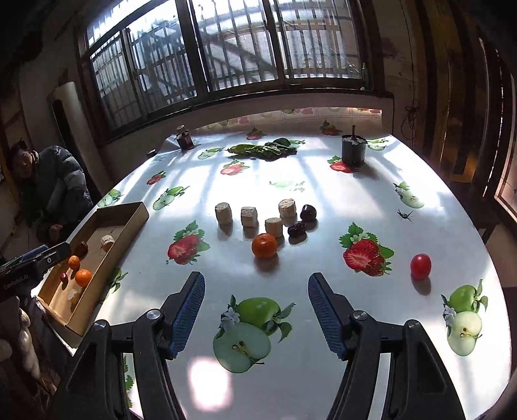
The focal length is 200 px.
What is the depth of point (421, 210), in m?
0.250
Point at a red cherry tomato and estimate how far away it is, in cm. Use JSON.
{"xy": [421, 266], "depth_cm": 16.7}
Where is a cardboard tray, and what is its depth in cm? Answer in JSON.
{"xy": [128, 234], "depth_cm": 32.4}
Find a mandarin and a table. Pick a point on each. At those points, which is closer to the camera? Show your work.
Mandarin: at (264, 246), depth ≈ 24.4 cm
Table: at (323, 181), depth ≈ 37.1 cm
Depths: 24.4 < 37.1
Closer: mandarin
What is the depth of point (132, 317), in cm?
21.1
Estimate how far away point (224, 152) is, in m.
0.596
